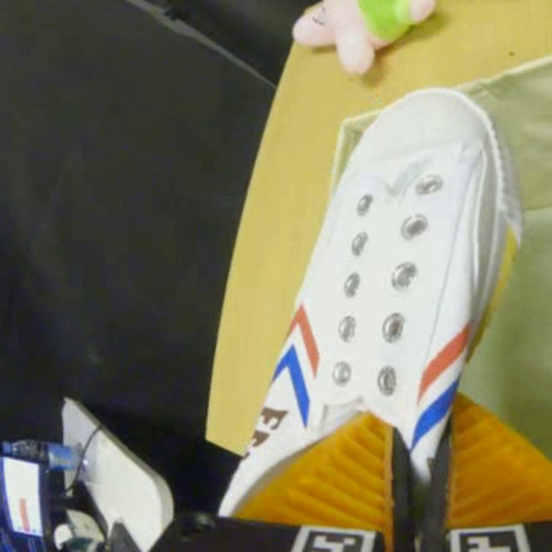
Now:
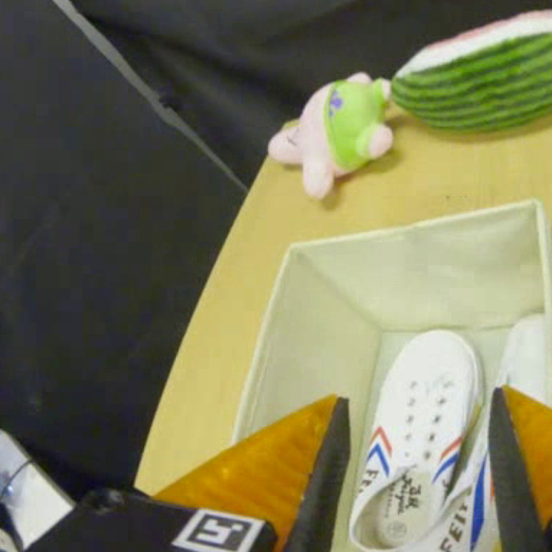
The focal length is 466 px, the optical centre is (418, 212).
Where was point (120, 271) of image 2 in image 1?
[157, 198]
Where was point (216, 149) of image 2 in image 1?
[234, 49]
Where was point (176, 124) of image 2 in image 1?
[188, 35]
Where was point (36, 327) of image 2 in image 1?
[80, 278]
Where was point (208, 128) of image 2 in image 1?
[221, 31]
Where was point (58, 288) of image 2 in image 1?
[95, 231]
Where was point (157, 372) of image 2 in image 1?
[215, 297]
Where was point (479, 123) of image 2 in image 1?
out of view
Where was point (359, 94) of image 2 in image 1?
out of view
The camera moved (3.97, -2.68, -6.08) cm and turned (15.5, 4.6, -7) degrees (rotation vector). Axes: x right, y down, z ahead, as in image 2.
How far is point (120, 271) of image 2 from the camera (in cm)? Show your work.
Match in image 1: (157, 198)
Lens distortion: too large to triangulate
Depth ≈ 84.2 cm
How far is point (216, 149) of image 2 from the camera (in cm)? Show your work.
Match in image 1: (234, 49)
Lens distortion: too large to triangulate
Depth ≈ 101.4 cm
